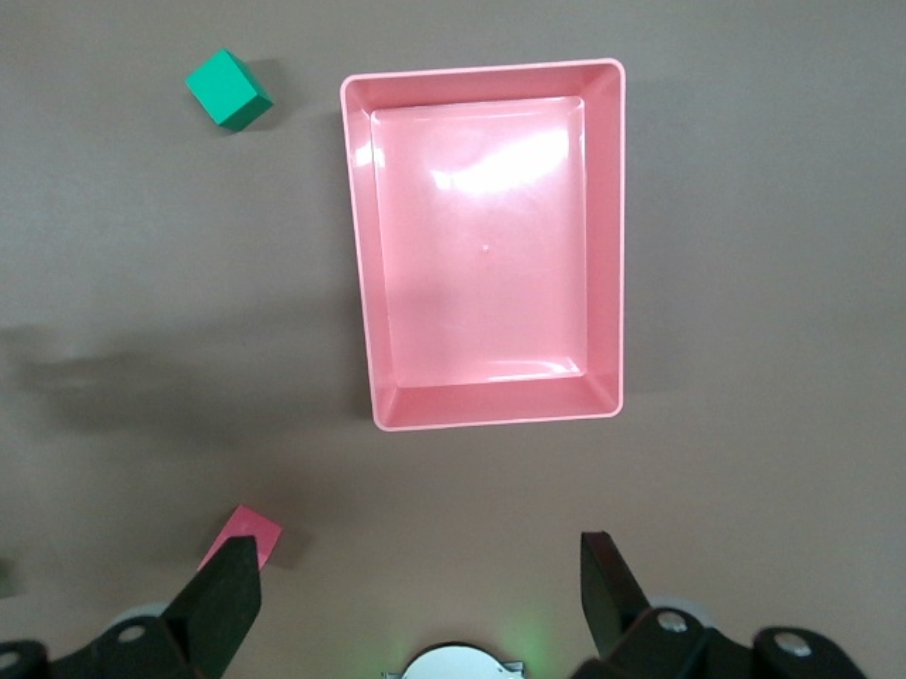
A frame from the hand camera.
the pink bin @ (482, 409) less than 27 inches from the end effector fingertips
Reply YES or NO.
YES

